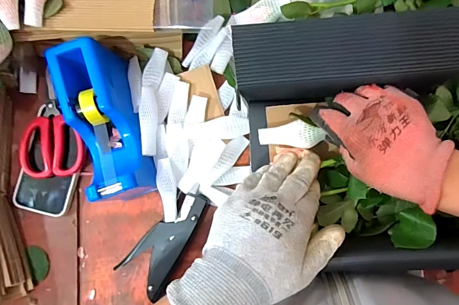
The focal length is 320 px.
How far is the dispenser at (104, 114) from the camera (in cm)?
41.2
